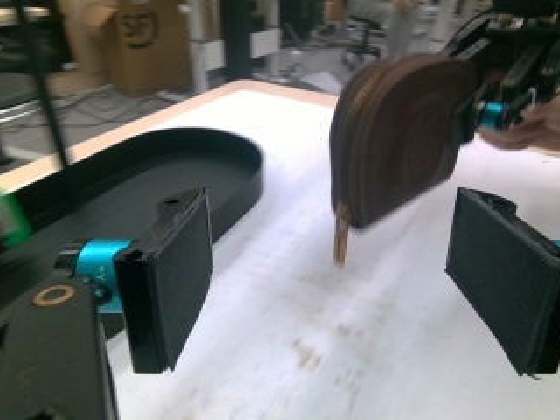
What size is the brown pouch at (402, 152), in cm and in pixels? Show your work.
Physical span ≈ 8.0 cm
Endpoints: (402, 60), (402, 203)
Apparent span = 203 − 60 = 143 px
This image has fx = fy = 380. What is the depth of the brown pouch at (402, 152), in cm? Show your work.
Depth = focal length × physical span / apparent span = 380 × 8.0 / 143 = 21.3 cm
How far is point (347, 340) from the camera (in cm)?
23.6
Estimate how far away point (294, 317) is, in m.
0.249
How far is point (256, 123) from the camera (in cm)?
51.9
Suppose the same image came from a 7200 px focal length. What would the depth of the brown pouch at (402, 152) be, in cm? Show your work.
Depth = focal length × physical span / apparent span = 7200 × 8.0 / 143 = 402.8 cm
